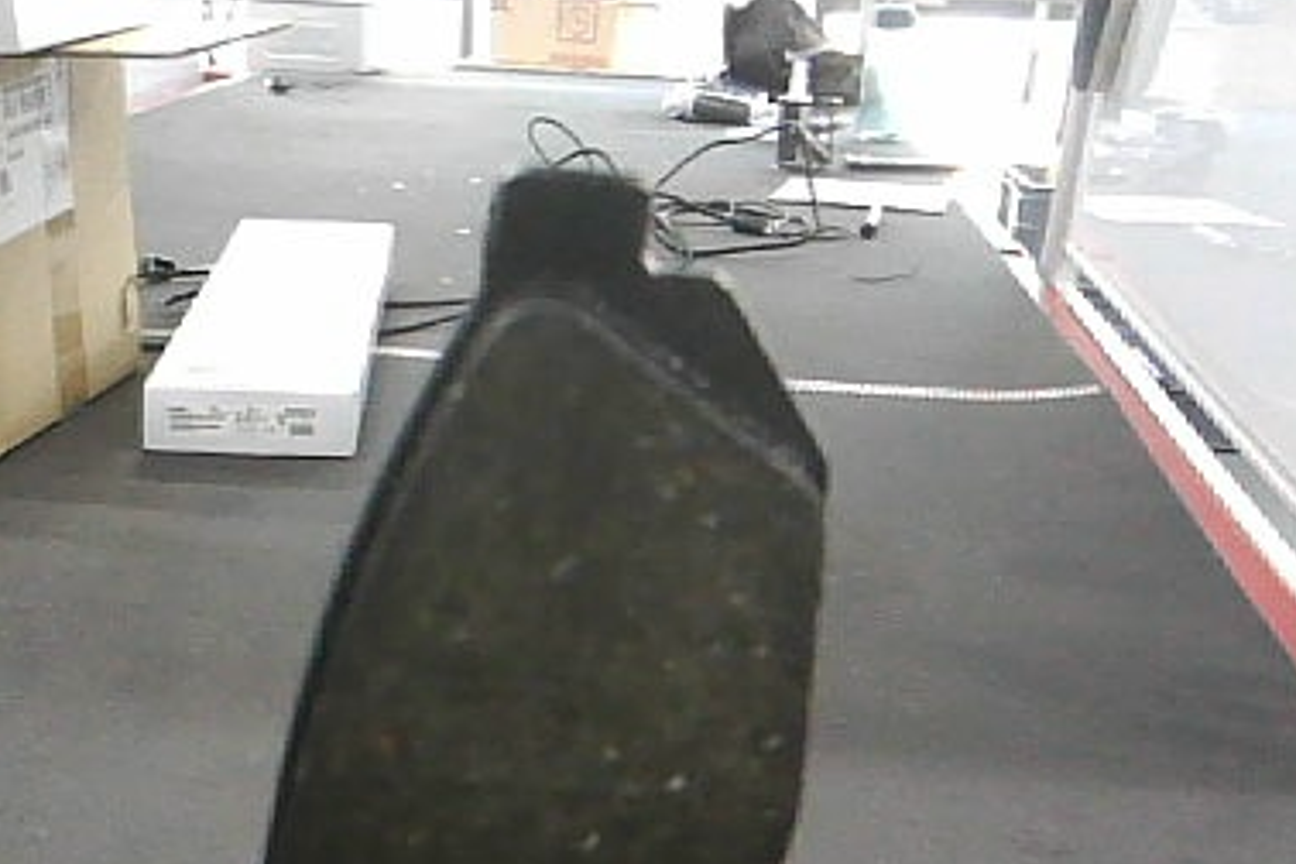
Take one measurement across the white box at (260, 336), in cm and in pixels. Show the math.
Real span ≈ 14.2 cm
Edge pixels: (175, 333), (373, 342)
Span in the image = √((373 − 175)² + (342 − 333)²) = 198 px
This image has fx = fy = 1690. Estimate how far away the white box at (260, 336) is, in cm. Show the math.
Distance = focal length × real span / span in the image = 1690 × 14.2 / 198 = 121.2 cm
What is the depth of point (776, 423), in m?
0.114
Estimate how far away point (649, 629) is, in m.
0.111
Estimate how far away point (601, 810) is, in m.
0.112
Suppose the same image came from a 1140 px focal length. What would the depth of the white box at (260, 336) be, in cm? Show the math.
Distance = focal length × real span / span in the image = 1140 × 14.2 / 198 = 81.8 cm
